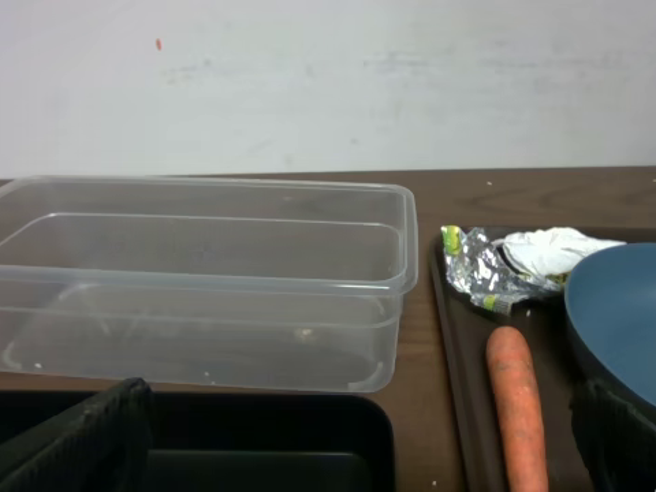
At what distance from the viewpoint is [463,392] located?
29.1 cm

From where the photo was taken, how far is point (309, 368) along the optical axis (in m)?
0.290

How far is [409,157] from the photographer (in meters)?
0.605

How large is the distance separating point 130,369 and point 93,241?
5.77 inches

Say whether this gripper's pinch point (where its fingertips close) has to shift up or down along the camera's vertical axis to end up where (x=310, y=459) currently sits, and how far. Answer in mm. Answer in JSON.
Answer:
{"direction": "down", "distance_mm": 90}

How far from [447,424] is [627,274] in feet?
0.660

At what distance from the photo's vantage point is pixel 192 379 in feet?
1.018

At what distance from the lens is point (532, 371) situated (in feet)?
0.897

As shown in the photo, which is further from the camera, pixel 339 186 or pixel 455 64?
pixel 455 64

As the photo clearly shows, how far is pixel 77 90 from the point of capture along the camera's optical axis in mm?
574

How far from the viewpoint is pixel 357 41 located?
530mm

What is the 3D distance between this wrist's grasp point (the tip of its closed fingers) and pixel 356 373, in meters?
0.202

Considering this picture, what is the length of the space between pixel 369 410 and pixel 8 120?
2.005 ft

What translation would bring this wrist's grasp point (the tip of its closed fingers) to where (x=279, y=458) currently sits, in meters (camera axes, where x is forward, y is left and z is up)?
(0.165, 0.035, -0.089)

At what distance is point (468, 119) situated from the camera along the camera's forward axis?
57.4cm

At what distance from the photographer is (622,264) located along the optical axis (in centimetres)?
33.7

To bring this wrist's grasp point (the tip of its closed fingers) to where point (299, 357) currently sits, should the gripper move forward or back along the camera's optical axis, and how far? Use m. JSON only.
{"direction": "forward", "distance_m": 0.189}

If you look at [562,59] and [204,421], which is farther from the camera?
[562,59]

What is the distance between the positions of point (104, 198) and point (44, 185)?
48mm

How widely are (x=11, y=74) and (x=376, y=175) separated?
18.20 inches

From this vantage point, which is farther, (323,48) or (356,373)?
(323,48)

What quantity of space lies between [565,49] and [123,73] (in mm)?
543

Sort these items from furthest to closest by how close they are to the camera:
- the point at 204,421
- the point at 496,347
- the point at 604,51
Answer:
the point at 604,51
the point at 496,347
the point at 204,421

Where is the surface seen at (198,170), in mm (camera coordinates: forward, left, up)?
(625, 175, 104)

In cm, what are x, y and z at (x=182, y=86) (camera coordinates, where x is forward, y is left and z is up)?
(56.6, 17.9, 19.7)

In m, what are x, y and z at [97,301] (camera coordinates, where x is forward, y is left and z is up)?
(0.272, 0.134, -0.033)

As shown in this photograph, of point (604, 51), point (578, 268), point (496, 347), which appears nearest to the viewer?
point (496, 347)
